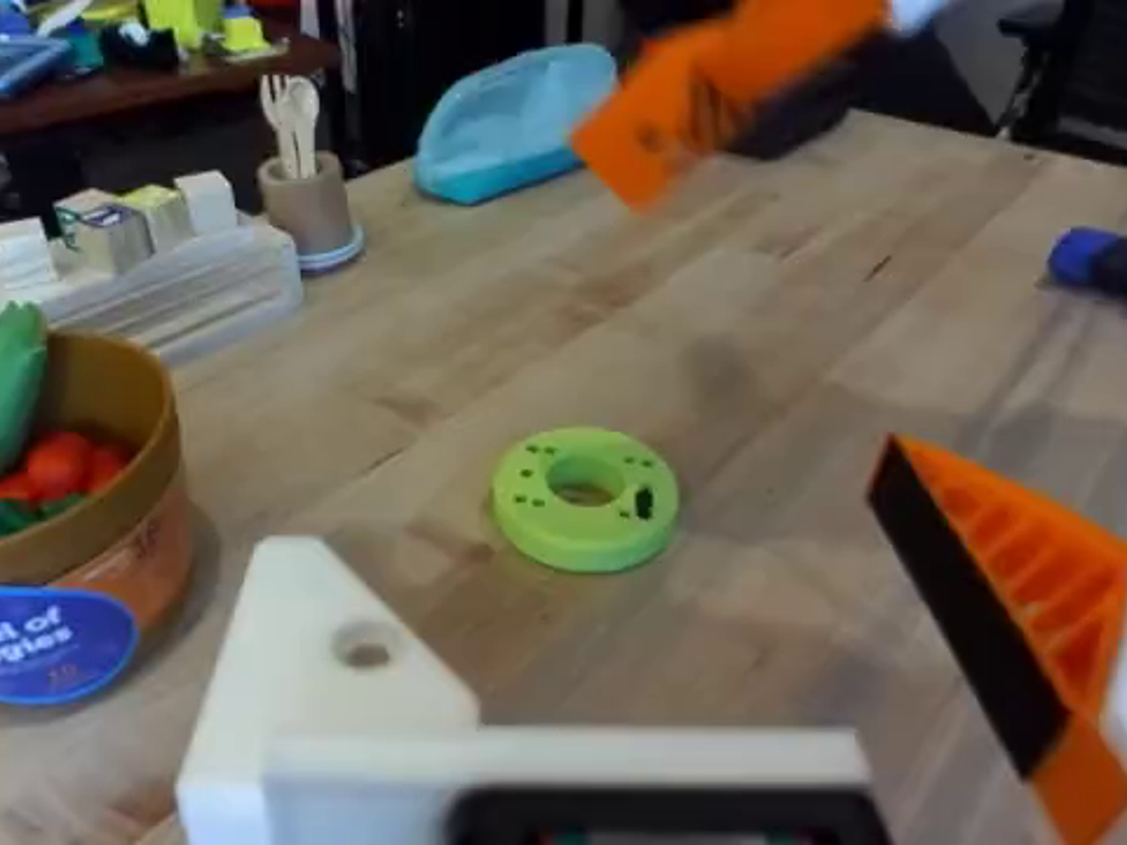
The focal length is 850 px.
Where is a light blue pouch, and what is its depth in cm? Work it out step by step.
Position in the image: (491, 149)
Endpoints: (495, 66), (536, 181)
Size in pixels = √((536 − 495)² + (181 − 66)²) = 122 px
Real size ≈ 9.9 cm
Distance = focal length × real size / size in pixels = 850 × 9.9 / 122 = 69.0 cm
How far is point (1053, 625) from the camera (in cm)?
12.0
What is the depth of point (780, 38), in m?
0.329
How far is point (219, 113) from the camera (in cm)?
314.6
